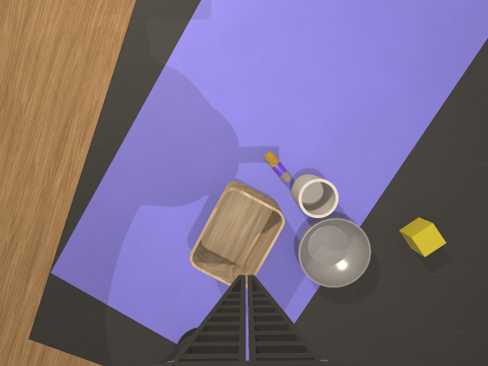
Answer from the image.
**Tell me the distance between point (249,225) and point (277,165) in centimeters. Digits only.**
10

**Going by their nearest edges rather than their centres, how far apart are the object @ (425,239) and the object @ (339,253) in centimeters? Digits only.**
6

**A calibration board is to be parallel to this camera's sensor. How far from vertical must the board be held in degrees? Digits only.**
83

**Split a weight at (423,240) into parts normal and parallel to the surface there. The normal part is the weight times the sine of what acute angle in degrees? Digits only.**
90

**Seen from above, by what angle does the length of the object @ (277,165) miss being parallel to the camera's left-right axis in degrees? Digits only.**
51

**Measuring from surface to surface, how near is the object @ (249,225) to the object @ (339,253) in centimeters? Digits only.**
4

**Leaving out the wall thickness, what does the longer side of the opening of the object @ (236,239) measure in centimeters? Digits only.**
11

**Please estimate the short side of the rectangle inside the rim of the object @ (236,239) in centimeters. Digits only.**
8

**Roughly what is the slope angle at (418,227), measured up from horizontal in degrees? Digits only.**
89

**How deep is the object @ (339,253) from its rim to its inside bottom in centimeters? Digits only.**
3

